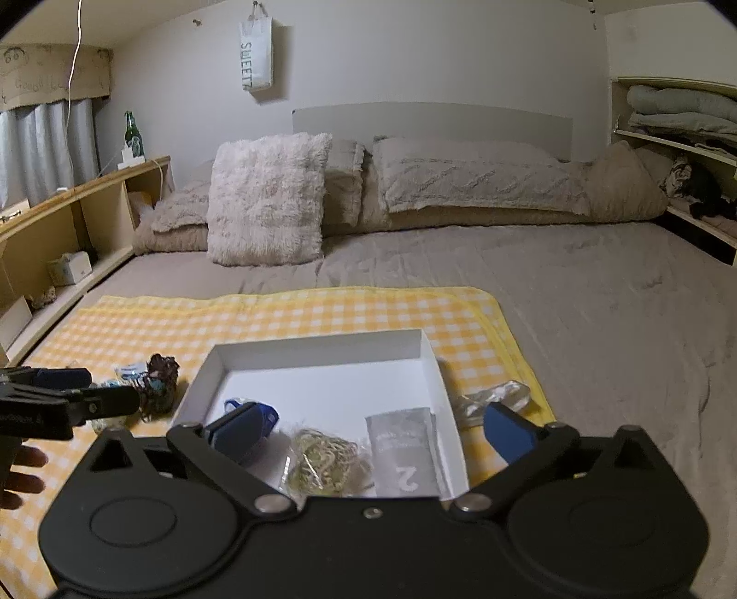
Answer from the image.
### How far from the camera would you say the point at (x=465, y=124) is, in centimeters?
115.9 cm.

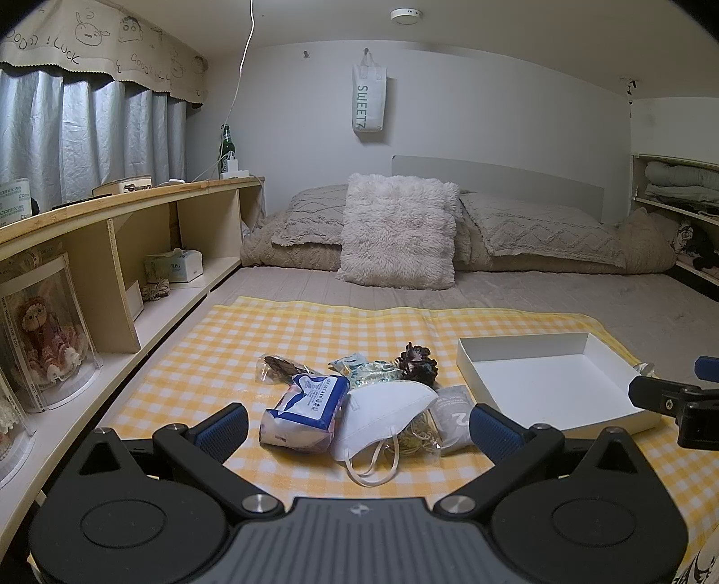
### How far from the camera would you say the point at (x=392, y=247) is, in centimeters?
96.7 cm.

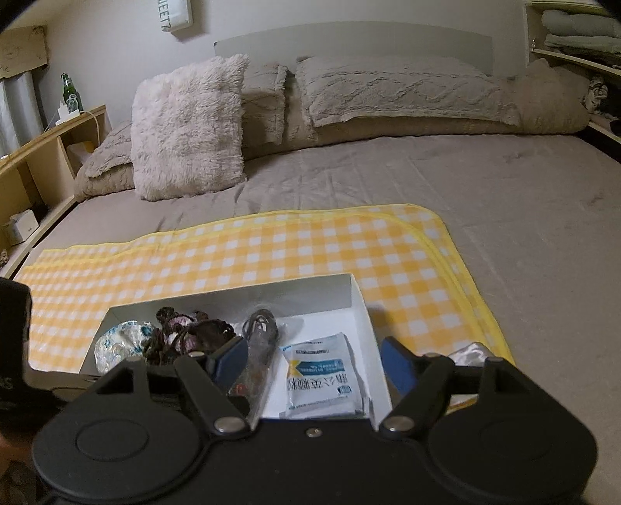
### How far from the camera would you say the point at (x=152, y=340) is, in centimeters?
26.3 cm.

